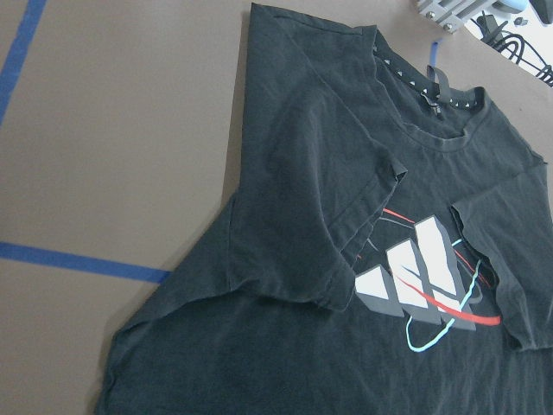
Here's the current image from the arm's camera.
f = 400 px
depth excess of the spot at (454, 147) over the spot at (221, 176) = 15.0 centimeters
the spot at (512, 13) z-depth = 83.7 centimeters
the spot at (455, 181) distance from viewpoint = 46.6 centimeters
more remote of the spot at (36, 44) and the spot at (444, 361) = the spot at (444, 361)
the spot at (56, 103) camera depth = 27.4 centimeters
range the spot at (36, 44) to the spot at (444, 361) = 43.6 centimeters
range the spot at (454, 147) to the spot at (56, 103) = 41.1 centimeters
